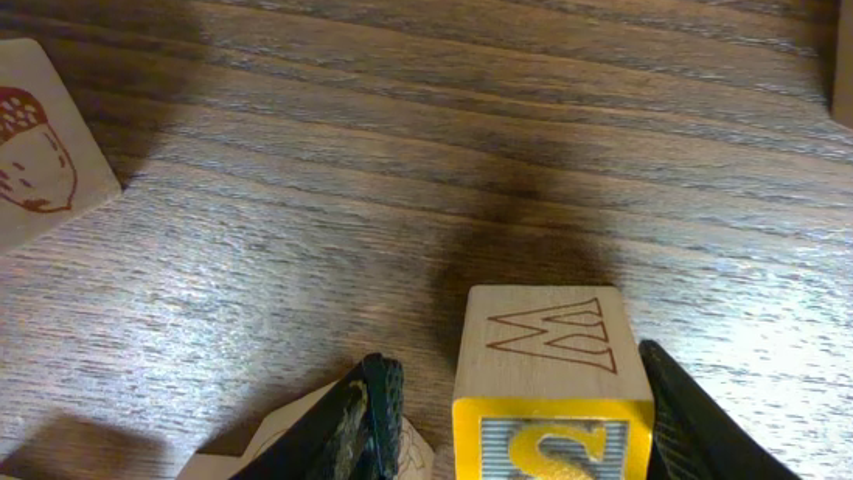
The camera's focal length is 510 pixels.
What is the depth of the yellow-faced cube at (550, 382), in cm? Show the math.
Real span: about 2.9 cm
Edges: (456, 382), (647, 382)
Apparent span = 647 - 456 = 191 px
Depth = focal length * real span / apparent span = 510 * 2.9 / 191 = 7.7 cm
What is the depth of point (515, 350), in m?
0.083
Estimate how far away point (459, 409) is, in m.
0.075
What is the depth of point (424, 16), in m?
0.083
